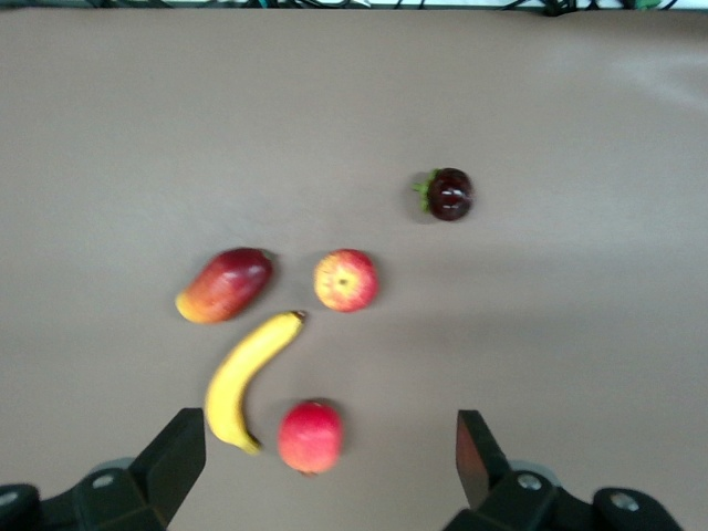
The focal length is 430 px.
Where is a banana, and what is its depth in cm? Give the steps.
Pixel: (277, 332)
Endpoints: (225, 442), (269, 317)
Size in the image = √((269 - 225)² + (442 - 317)²) = 133 px
True size ≈ 16.2 cm
Depth = focal length × true size / size in the image = 430 × 16.2 / 133 = 52.4 cm
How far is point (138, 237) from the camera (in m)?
0.533
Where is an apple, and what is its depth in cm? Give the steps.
Pixel: (345, 276)
Endpoints: (314, 280), (377, 280)
Size in the image = 377 - 314 = 63 px
True size ≈ 7.1 cm
Depth = focal length × true size / size in the image = 430 × 7.1 / 63 = 48.5 cm
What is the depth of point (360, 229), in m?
0.537
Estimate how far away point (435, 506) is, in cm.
55.9
